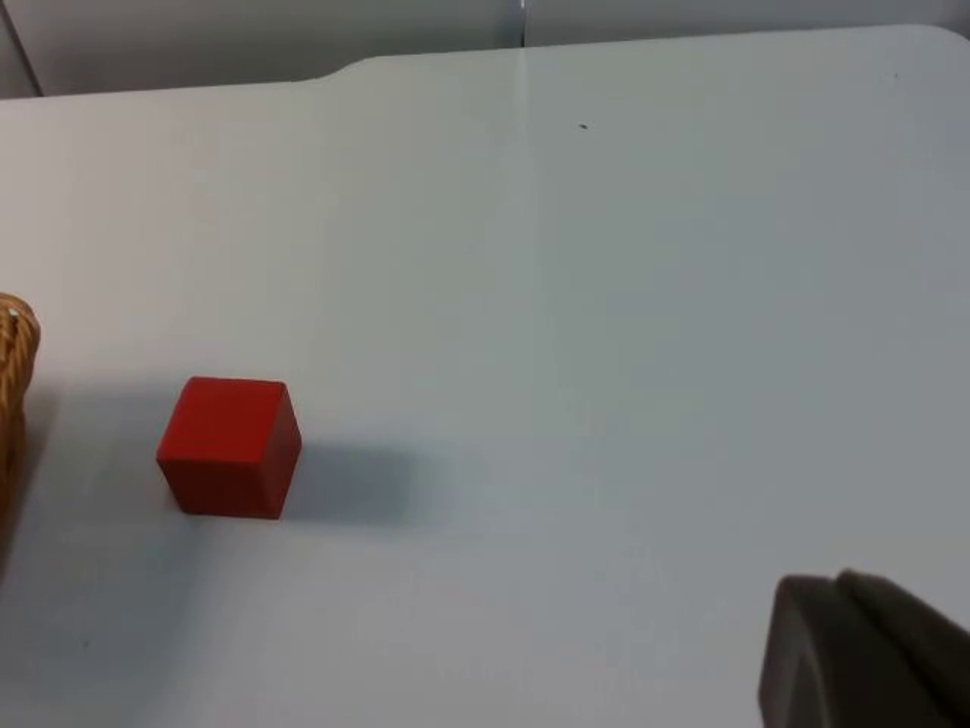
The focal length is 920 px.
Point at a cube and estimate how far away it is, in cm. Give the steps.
Pixel: (228, 446)
Opposite edges: (160, 443), (299, 452)
Span in the image = sqrt((299 - 160)^2 + (452 - 443)^2) = 139 px
Real span ≈ 7.0 cm
Depth = focal length * real span / span in the image = 920 * 7.0 / 139 = 46.3 cm
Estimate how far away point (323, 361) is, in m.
0.526
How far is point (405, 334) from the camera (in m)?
0.539
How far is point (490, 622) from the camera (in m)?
0.417
